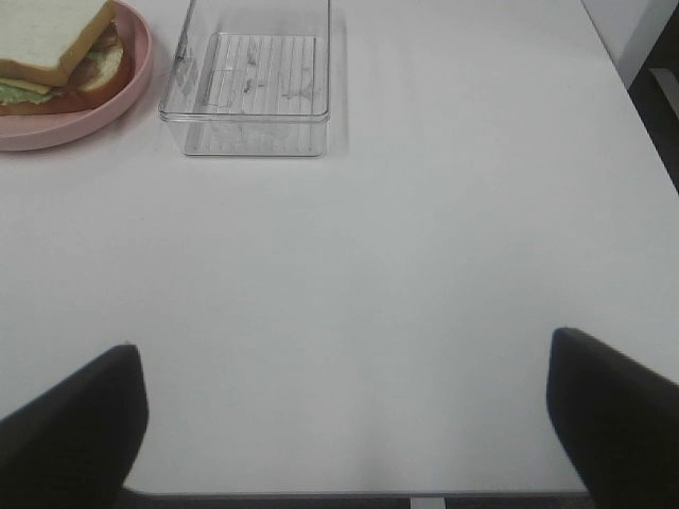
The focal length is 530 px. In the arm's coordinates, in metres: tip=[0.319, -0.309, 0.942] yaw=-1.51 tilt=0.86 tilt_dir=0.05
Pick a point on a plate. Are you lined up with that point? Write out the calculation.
Plate: pixel (97, 118)
Where the gripper would land if it went straight down: (325, 467)
Offset right in the picture ≈ -0.191 m
Offset up in the picture ≈ 0.270 m
Picture right, in the arm's axes = (cos(yaw), sin(yaw)) = (cos(-1.51), sin(-1.51)) = (0.061, -0.998)
Picture up, in the arm's axes = (-sin(yaw), cos(yaw)) = (0.998, 0.061)
Move = offset right × picture right + offset up × picture up = -0.191 × (0.061, -0.998) + 0.270 × (0.998, 0.061) = (0.258, 0.207) m
New position = tip + move = (0.319, -0.309) + (0.258, 0.207) = (0.577, -0.102) m
Distance to move = √(0.258² + 0.207²) = 0.331 m
Lined up (within 0.02 m)? 0.331 ≥ 0.02, so no
